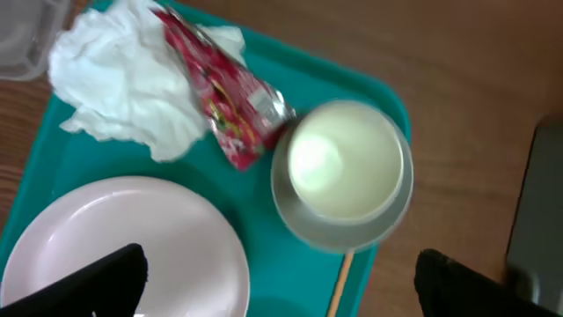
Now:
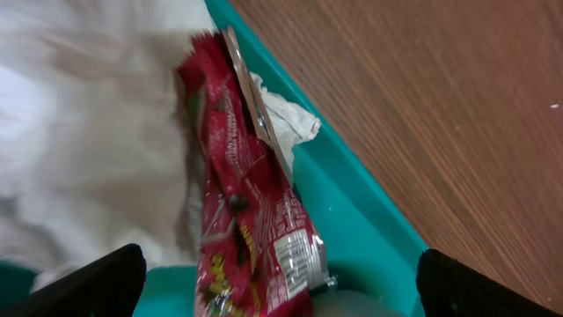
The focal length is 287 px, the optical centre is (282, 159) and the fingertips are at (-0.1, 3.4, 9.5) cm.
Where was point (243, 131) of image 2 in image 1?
[196, 44]
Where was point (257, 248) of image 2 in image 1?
[234, 98]
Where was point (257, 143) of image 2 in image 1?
[207, 48]
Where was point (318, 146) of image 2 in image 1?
[257, 47]
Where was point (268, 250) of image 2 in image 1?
[244, 101]
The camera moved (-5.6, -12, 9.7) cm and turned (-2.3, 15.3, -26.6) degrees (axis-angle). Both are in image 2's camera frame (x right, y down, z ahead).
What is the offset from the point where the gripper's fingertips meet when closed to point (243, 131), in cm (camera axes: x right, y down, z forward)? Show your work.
Match in image 1: (196, 44)
Lens distortion: small
Without the rotation = (196, 44) rotated by (2.3, -15.3, 26.6) degrees = (178, -30)
Disparity in y = -30 - 131 = -161 px
Pixels from centre = -30 - 159 = -189 px
Depth = (focal length · move down - pixels from centre · move ahead) / disparity = (287 · (-12) - (-189) · 9.7) / (-161) = (-3444 - (-1833.3)) / (-161) = -1610.7 / (-161) = 10.0 cm
Right of the camera = (x - centre x) · depth / focal length = (243 - 282) · 10.0 / 287 = -1.4 cm
Down from the camera = (y - centre y) · depth / focal length = (131 - 159) · 10.0 / 287 = -1.0 cm
Offset = (right, down, depth) - fingertips = (-1.4, -1.0, 10.0) - (-0.1, 3.4, 9.5) = (-1.3, -4.4, 0.5) cm
Would closing now pinch that exact spot? no
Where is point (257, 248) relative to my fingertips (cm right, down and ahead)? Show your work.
Match in image 1: (234, 98)
Lens distortion: small
Without the rotation = (234, 98) rotated by (2.3, -15.3, 26.6) degrees = (191, 47)
Disparity in y = 47 - 248 = -201 px
Pixels from centre = 47 - 159 = -112 px
Depth = (focal length · move down - pixels from centre · move ahead) / disparity = (287 · (-12) - (-112) · 9.7) / (-201) = (-3444 - (-1086.4)) / (-201) = -2357.6 / (-201) = 11.7 cm
Right of the camera = (x - centre x) · depth / focal length = (257 - 282) · 11.7 / 287 = -1.0 cm
Down from the camera = (y - centre y) · depth / focal length = (248 - 159) · 11.7 / 287 = 3.6 cm
Offset = (right, down, depth) - fingertips = (-1.0, 3.6, 11.7) - (-0.1, 3.4, 9.5) = (-0.9, 0.2, 2.2) cm
Would closing now pinch that exact spot? no
